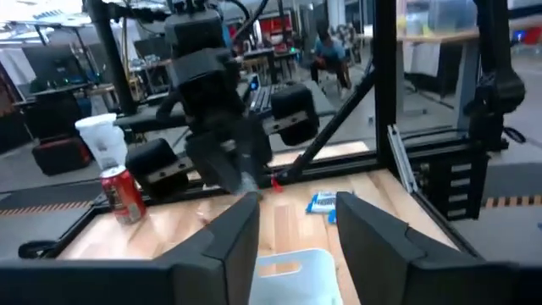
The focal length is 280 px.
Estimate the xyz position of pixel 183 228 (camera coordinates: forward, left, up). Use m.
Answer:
(0.568, 0.187, -0.152)

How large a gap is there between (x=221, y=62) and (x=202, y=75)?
0.077 feet

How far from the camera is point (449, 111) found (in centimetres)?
325.6

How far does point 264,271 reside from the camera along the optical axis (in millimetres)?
363

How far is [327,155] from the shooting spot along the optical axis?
2.440 feet

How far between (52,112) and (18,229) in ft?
5.839

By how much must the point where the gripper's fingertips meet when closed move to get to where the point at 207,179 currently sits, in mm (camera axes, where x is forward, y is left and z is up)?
(165, 76, -5)

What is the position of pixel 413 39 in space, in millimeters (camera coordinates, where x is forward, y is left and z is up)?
(2068, -1067, 879)

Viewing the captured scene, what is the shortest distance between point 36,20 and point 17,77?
1.039 metres

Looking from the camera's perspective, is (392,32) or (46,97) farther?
(46,97)

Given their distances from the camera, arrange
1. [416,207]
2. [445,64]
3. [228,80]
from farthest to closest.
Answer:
[445,64] → [416,207] → [228,80]

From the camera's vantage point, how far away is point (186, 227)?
0.570 meters

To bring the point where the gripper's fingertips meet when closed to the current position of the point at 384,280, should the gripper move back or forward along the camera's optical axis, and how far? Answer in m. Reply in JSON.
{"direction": "back", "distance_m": 0.041}

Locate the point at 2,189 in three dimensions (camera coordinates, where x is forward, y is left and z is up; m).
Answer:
(3.354, 3.337, -0.423)

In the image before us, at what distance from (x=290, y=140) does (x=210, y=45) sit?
0.431 ft

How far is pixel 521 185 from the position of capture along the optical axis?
1.827m

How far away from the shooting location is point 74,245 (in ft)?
1.881

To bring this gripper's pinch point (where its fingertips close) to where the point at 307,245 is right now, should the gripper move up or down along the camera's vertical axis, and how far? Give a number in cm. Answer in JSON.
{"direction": "down", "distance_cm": 13.4}

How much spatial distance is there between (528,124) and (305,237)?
125.11 inches

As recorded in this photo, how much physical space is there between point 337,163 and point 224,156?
0.492 metres

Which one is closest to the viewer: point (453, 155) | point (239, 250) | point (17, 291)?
point (17, 291)

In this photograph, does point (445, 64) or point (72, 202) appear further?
point (445, 64)

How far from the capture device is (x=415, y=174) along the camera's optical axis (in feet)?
2.132

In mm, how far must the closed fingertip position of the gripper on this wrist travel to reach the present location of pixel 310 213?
448

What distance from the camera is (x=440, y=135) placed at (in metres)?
0.719

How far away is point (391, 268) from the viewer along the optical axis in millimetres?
65

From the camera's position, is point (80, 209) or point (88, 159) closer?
point (80, 209)
